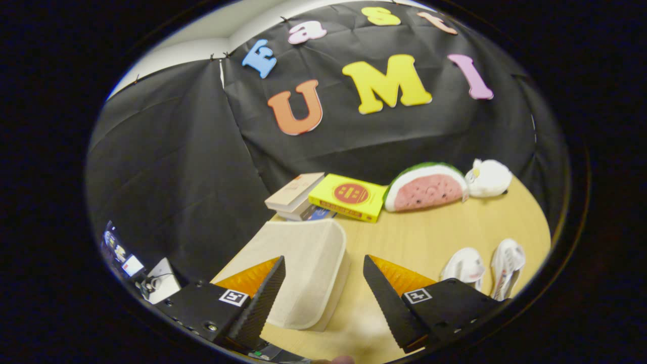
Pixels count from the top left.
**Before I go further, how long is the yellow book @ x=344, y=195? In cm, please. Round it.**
26 cm

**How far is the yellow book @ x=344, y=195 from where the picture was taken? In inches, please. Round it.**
23 in

